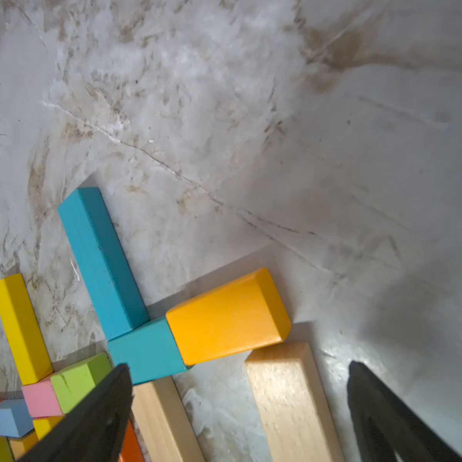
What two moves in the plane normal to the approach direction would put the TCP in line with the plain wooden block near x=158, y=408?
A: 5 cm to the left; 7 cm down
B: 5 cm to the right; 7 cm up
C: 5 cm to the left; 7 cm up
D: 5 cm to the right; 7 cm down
A
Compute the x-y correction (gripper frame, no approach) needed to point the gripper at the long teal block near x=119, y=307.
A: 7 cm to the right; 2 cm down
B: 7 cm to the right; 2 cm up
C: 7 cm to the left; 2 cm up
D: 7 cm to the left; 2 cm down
D
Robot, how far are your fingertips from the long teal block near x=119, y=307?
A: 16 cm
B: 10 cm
B
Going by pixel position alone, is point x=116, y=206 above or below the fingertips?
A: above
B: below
A
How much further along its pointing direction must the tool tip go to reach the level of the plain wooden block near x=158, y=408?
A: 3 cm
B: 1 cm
A
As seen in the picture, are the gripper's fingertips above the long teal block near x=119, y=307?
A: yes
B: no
B
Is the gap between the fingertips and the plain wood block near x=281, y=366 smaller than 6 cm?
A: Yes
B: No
A
